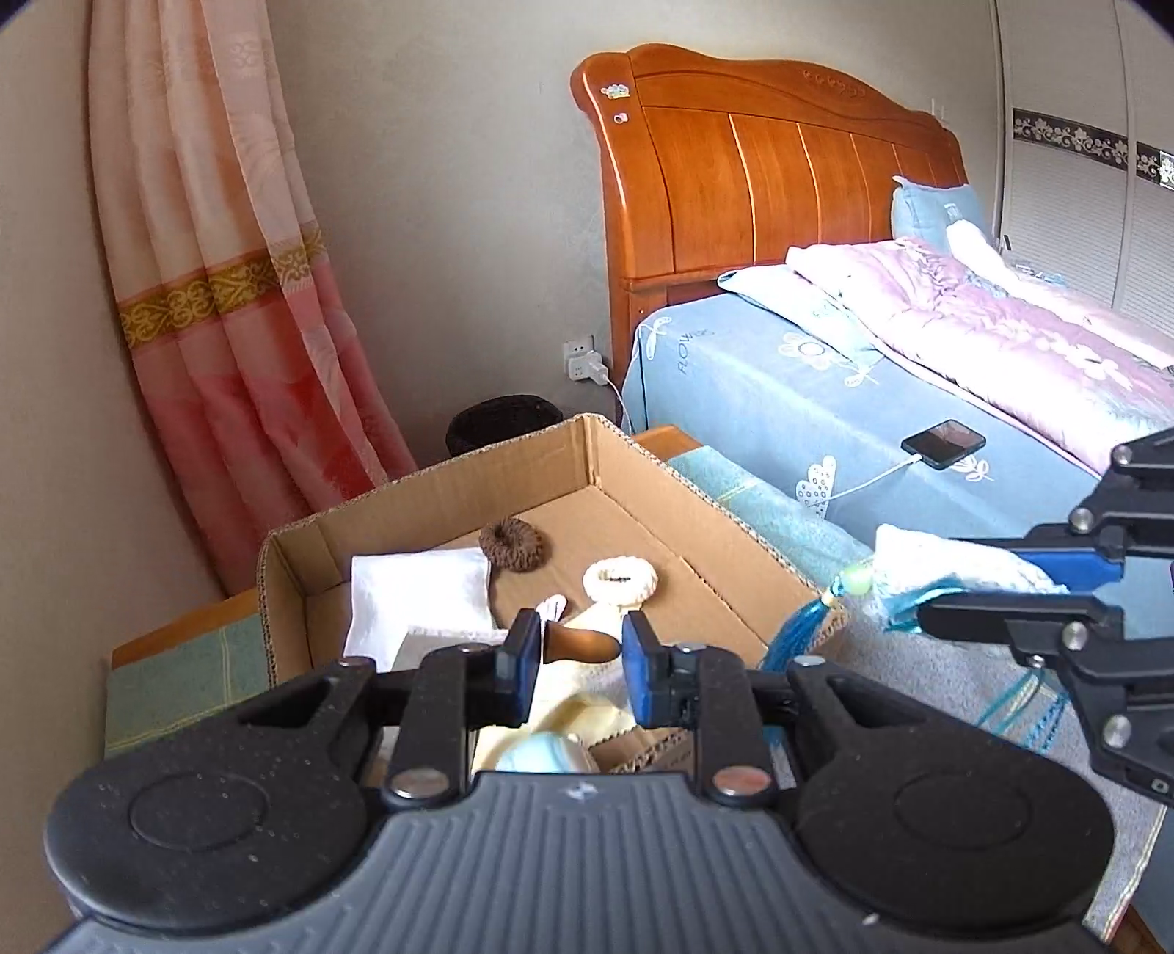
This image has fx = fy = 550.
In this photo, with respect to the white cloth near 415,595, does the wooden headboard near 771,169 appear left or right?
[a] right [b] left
[a] right

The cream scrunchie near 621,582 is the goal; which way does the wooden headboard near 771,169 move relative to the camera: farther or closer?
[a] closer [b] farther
[a] closer

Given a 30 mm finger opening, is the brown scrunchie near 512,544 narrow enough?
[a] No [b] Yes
[a] No

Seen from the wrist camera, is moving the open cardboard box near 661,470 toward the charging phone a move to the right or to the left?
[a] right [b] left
[a] right

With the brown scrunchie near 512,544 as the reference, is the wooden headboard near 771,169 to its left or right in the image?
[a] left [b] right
[b] right

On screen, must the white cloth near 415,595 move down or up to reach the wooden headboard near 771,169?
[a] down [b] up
[b] up

